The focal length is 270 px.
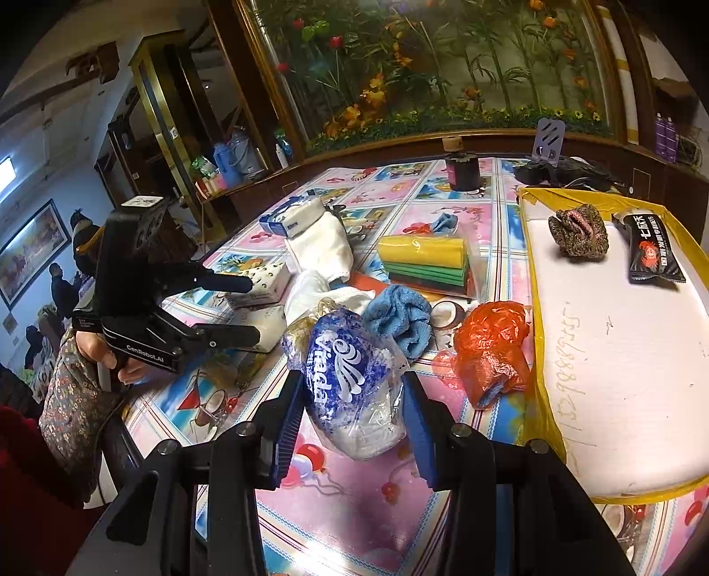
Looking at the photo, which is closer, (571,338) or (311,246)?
(571,338)

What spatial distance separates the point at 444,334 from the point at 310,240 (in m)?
0.157

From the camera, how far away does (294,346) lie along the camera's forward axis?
131 mm

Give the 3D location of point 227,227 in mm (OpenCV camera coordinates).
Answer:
(-1058, -677, 2130)

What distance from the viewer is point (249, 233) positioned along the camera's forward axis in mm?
513

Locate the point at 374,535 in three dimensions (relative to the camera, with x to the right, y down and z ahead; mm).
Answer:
(13, 120, 104)

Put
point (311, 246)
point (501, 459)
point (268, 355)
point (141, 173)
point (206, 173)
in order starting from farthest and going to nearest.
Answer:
point (141, 173)
point (206, 173)
point (311, 246)
point (268, 355)
point (501, 459)

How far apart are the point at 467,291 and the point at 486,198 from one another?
239 millimetres

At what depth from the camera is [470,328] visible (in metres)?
0.155

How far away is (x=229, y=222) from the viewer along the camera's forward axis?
208.6 cm

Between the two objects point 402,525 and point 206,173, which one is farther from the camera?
point 206,173

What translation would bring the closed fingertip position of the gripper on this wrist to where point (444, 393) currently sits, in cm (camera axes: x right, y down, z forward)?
(5.9, 1.9, 3.1)

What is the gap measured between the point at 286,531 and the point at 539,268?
287 millimetres

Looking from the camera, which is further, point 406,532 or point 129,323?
point 129,323

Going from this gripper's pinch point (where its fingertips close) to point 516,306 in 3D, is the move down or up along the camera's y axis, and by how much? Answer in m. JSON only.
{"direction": "up", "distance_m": 0.036}

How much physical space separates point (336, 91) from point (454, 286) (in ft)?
4.923

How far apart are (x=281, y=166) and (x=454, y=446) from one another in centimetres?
184.0

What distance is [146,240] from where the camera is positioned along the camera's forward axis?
164 millimetres

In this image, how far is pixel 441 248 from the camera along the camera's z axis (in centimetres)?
20.0

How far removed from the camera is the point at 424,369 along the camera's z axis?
17.9 centimetres

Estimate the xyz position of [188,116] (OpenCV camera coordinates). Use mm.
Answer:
(-1360, -1599, 1572)

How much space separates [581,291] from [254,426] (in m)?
0.253

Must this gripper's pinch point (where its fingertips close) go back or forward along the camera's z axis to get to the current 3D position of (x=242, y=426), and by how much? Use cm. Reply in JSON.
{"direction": "back", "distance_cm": 5.3}

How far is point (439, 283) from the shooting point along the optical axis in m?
0.218

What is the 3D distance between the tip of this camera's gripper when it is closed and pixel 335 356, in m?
0.023

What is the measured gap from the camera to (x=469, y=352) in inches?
5.61

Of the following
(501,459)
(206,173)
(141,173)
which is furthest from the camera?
(141,173)
